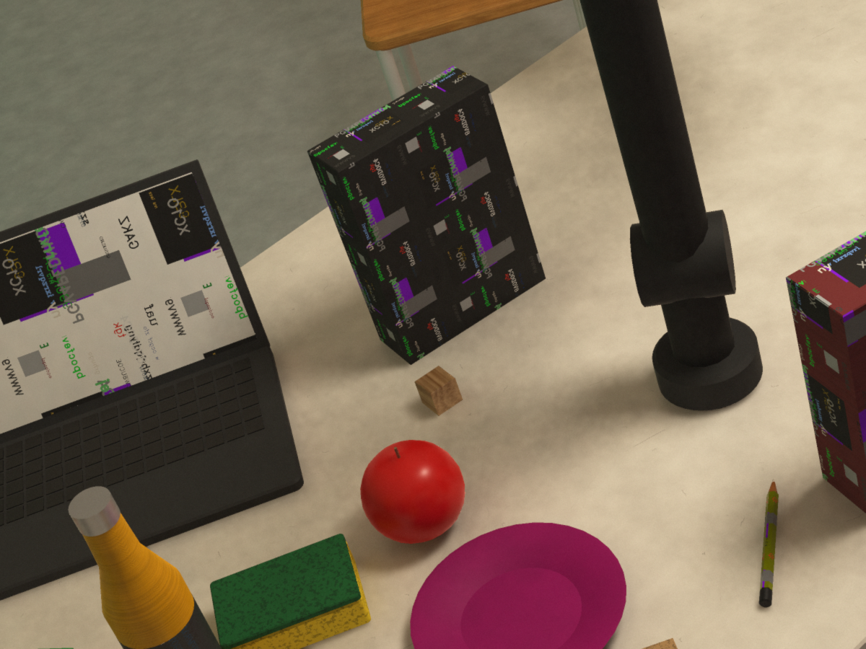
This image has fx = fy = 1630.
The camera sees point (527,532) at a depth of 4.1 feet.
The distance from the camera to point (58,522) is 4.7 feet.
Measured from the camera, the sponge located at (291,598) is 4.1 feet away.
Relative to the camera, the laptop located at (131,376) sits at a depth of 5.1 feet.
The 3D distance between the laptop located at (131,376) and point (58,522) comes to 0.6 feet.
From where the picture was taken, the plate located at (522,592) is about 4.0 feet away.
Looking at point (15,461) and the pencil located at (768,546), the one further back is point (15,461).
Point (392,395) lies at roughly 4.8 feet from the camera.
